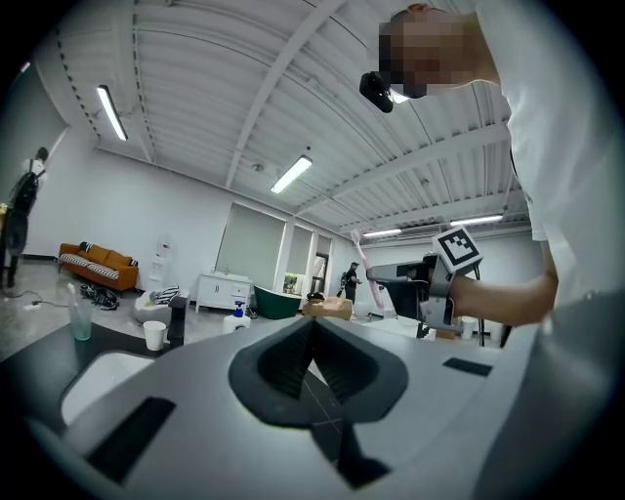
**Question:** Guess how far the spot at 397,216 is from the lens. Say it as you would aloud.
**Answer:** Eleven feet.

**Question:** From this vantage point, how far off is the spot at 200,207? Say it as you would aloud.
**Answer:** Nine feet.

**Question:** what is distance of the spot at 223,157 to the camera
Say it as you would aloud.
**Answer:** Seven feet.

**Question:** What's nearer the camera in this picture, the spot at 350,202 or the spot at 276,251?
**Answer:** The spot at 350,202.

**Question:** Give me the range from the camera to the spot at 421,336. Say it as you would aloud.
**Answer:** Four feet.

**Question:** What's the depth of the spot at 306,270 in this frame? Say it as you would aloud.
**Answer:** Fifteen feet.

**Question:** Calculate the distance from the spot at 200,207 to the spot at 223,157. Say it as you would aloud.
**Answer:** Four feet.

